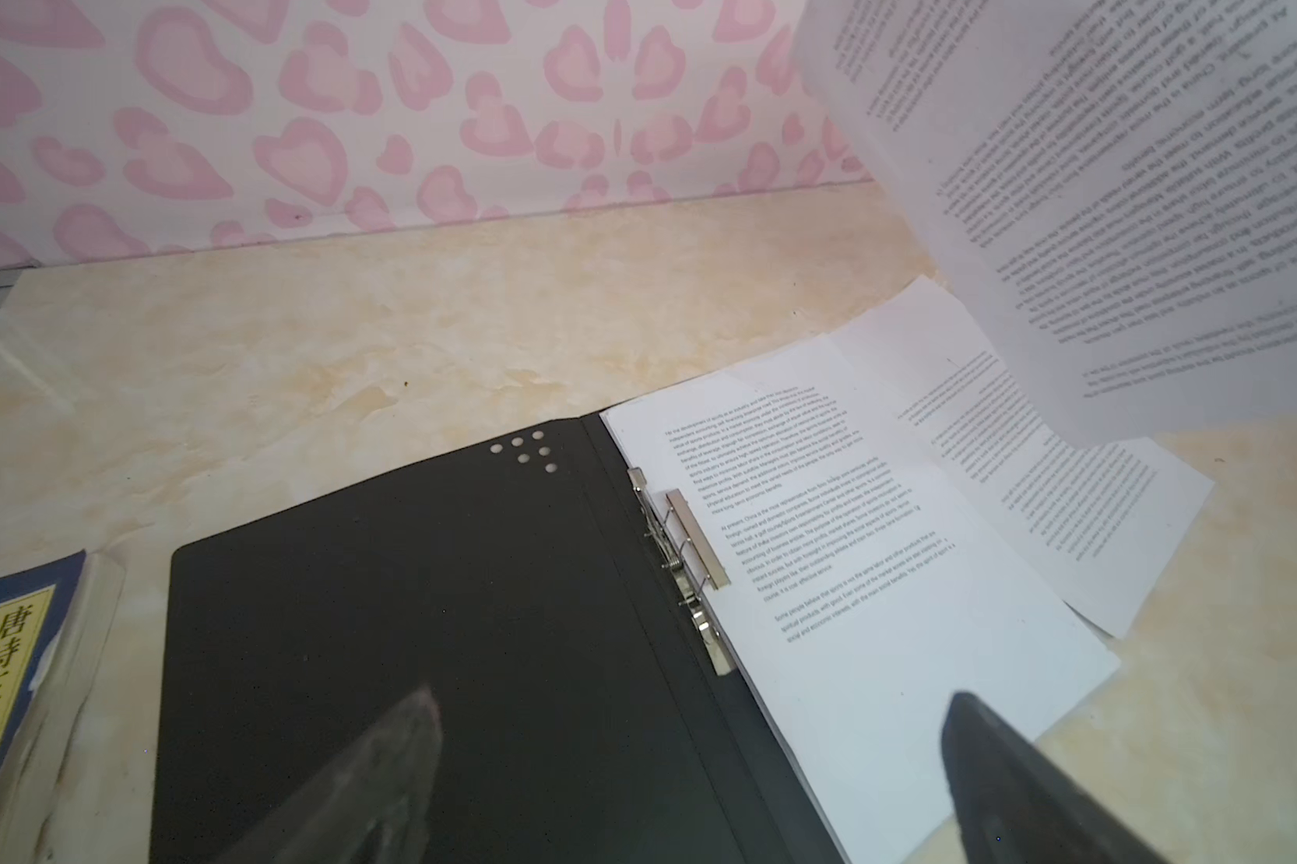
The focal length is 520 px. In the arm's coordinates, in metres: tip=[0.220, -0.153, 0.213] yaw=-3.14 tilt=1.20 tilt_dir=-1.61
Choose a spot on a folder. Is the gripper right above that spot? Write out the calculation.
Folder: at (442, 588)
Where the gripper would land: (634, 849)
Gap right in the picture ~ -0.119 m
Gap up in the picture ~ 0.114 m
Picture right, in the arm's axes = (cos(yaw), sin(yaw)) = (cos(-3.14), sin(-3.14)) = (-1.000, -0.002)
Picture up, in the arm's axes = (-sin(yaw), cos(yaw)) = (0.002, -1.000)
Move = gap right * picture right + gap up * picture up = -0.119 * (-1.000, -0.002) + 0.114 * (0.002, -1.000) = (0.119, -0.114) m
New position = tip + move = (0.220, -0.153) + (0.119, -0.114) = (0.339, -0.267) m
Distance to move = sqrt(0.119**2 + (-0.114)**2) = 0.165 m
Lined up (within 0.02 m)? 0.165 >= 0.02, so no
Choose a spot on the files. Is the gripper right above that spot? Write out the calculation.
Files: at (888, 629)
Where the gripper would land: (634, 849)
Gap right in the picture ~ 0.149 m
Gap up in the picture ~ 0.100 m
Picture right, in the arm's axes = (cos(yaw), sin(yaw)) = (cos(-3.14), sin(-3.14)) = (-1.000, -0.002)
Picture up, in the arm's axes = (-sin(yaw), cos(yaw)) = (0.002, -1.000)
Move = gap right * picture right + gap up * picture up = 0.149 * (-1.000, -0.002) + 0.100 * (0.002, -1.000) = (-0.149, -0.100) m
New position = tip + move = (0.220, -0.153) + (-0.149, -0.100) = (0.071, -0.253) m
Distance to move = sqrt((-0.149)**2 + (-0.100)**2) = 0.179 m
Lined up (within 0.02 m)? 0.179 >= 0.02, so no
